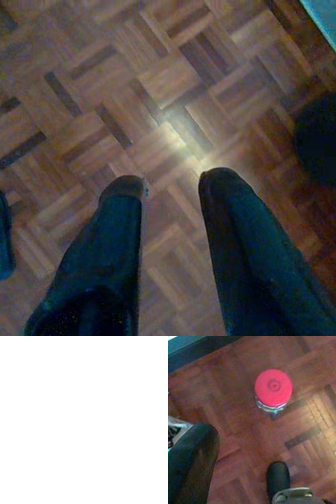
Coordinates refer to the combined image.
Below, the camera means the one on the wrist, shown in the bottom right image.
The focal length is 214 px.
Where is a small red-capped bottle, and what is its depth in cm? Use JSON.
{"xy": [273, 390], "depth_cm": 56.9}
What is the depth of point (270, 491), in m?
0.628
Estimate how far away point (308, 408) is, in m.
0.685
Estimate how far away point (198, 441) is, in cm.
8.1
